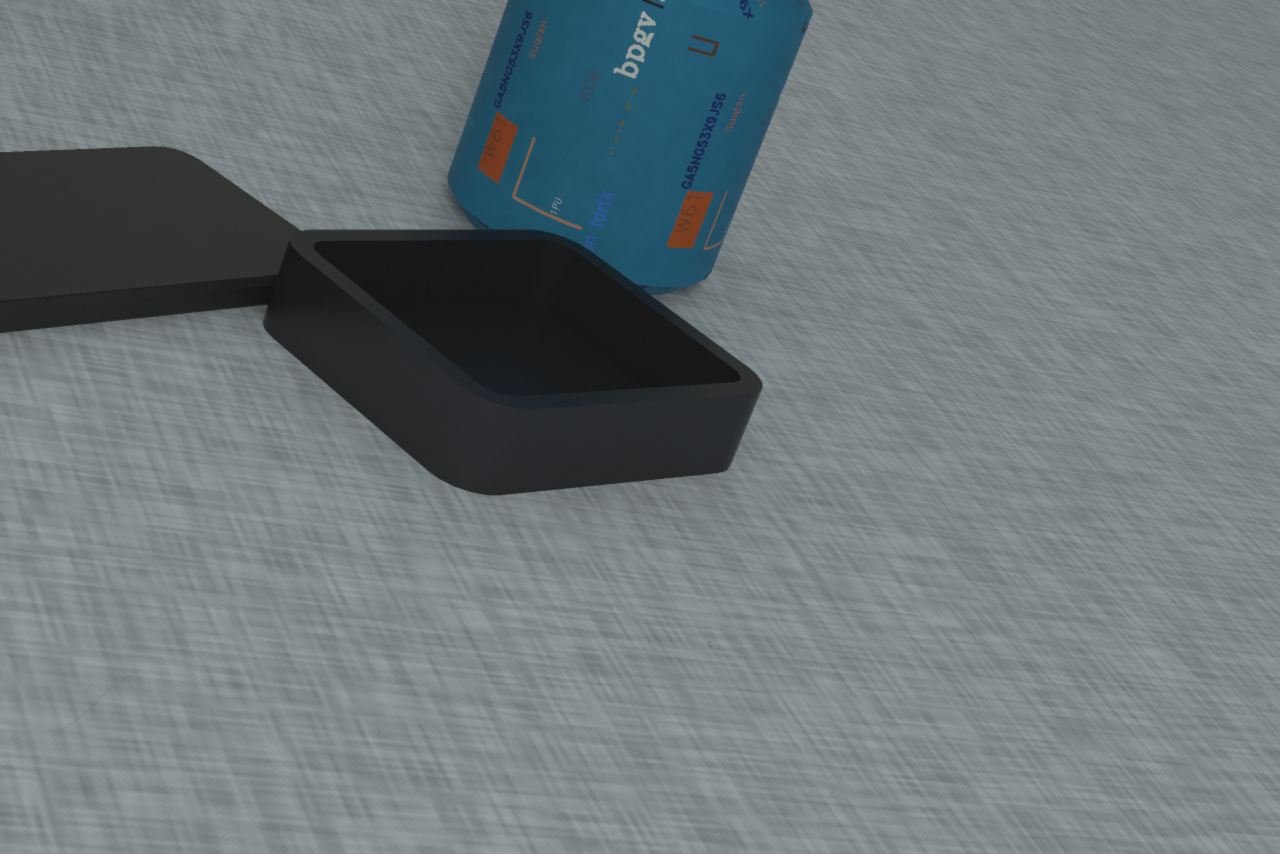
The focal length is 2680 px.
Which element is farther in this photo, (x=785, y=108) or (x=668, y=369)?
(x=785, y=108)

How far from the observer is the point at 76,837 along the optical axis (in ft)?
1.463

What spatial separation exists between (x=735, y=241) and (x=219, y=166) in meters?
0.177

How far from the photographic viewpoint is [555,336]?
0.709 m

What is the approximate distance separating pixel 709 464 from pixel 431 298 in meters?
0.087

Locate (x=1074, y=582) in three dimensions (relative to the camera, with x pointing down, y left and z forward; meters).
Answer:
(0.040, -0.112, 0.692)

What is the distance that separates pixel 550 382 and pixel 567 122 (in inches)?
3.64

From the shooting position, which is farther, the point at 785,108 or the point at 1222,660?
the point at 785,108

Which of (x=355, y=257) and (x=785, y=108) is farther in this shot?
(x=785, y=108)

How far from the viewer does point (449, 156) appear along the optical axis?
81.8 centimetres

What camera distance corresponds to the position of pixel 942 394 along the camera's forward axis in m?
0.783

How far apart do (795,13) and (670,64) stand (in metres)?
0.042

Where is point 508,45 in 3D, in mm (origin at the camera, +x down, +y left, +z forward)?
(-107, 37, 751)

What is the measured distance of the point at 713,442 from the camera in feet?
2.184

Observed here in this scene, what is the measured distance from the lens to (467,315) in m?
0.701

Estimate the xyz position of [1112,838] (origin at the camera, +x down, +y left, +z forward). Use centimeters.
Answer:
(8.8, -10.1, 57.4)

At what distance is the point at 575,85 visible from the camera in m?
0.734

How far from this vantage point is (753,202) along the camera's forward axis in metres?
0.883

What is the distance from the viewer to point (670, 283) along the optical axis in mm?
764

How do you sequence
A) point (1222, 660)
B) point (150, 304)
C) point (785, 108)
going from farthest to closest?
point (785, 108)
point (1222, 660)
point (150, 304)

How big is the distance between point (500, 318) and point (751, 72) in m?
0.102

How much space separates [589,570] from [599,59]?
18.5 centimetres

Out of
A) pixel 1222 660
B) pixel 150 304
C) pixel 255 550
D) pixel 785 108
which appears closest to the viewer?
pixel 255 550
